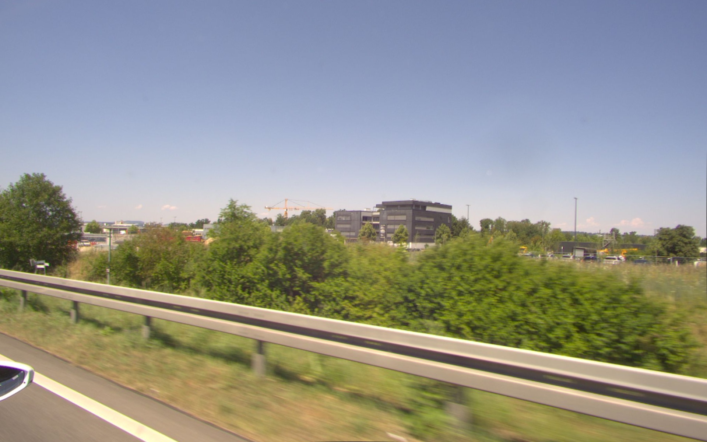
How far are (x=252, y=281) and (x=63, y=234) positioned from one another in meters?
23.2

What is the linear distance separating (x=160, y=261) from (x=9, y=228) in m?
17.4

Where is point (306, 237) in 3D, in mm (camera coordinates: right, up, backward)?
(-2134, -424, -16105)

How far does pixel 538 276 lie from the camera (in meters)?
11.7

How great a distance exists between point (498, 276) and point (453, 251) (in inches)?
70.9

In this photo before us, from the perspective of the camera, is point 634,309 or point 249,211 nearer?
point 634,309

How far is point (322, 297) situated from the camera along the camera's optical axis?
1613 cm

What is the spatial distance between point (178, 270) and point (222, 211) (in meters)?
5.97

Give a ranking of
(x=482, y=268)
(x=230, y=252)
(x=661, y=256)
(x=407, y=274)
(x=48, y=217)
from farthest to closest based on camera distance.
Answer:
(x=661, y=256) > (x=48, y=217) > (x=230, y=252) > (x=407, y=274) > (x=482, y=268)

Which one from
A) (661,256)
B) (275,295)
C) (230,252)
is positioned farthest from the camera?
(661,256)

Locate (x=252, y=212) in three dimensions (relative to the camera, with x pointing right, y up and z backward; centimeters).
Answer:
(-571, 81, -2029)

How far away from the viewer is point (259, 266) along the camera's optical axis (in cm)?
1760

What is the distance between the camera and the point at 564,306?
37.8 feet

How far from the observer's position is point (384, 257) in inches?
615

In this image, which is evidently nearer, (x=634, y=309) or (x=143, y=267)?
(x=634, y=309)

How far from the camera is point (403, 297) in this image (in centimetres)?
1474

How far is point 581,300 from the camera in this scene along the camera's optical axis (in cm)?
1096

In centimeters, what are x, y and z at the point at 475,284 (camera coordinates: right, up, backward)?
(446, -199, -1326)

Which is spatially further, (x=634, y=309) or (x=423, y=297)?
(x=423, y=297)

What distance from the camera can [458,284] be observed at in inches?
516

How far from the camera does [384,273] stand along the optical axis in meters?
15.2

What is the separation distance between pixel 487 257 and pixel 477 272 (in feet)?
2.08

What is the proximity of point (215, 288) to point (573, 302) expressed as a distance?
1674cm
